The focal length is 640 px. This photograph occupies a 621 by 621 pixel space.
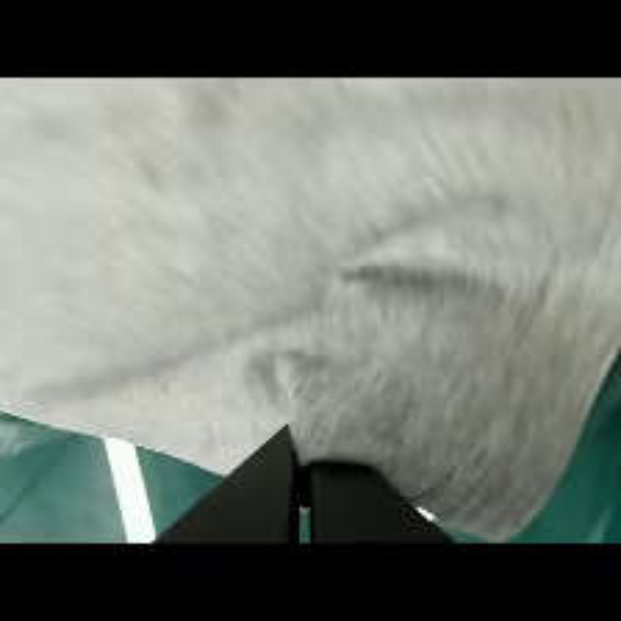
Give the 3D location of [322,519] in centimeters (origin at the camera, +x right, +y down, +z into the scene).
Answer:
(1.0, 3.3, 12.0)

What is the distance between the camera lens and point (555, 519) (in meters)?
0.21

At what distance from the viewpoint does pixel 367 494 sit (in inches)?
4.71

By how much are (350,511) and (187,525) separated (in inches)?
1.14

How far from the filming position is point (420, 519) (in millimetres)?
110

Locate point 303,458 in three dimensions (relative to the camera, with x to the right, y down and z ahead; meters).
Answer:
(0.008, 0.026, 0.145)

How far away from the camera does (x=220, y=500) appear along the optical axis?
119mm

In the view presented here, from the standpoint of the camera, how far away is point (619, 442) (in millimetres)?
190

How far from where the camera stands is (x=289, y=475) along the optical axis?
0.438 feet

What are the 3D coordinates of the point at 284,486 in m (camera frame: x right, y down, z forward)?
(0.003, 0.028, 0.127)

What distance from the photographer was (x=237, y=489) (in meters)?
0.12

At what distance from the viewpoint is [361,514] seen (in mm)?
112

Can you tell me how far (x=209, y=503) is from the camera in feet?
0.39
